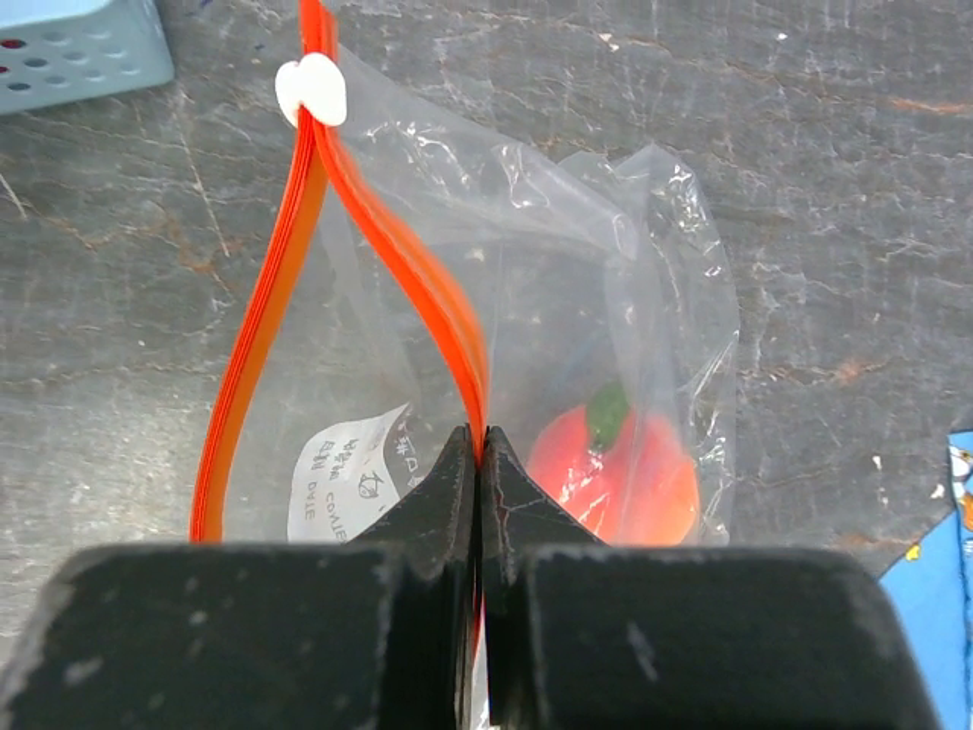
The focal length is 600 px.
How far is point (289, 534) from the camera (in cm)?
28.5
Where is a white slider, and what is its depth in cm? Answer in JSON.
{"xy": [312, 92], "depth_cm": 13.4}
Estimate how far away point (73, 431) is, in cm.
27.0
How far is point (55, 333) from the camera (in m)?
0.27
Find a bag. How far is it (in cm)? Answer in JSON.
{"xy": [639, 259], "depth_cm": 32.0}
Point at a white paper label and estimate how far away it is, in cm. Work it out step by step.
Location: (353, 476)
Opposite edges: (295, 467), (389, 476)
Apparent span = sqrt((389 - 295)^2 + (476 - 467)^2) = 94 px
Physical span: about 4.6 cm
Distance = focal length * physical span / apparent span = 600 * 4.6 / 94 = 29.4 cm
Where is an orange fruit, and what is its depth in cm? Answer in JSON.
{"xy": [624, 479], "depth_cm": 31.1}
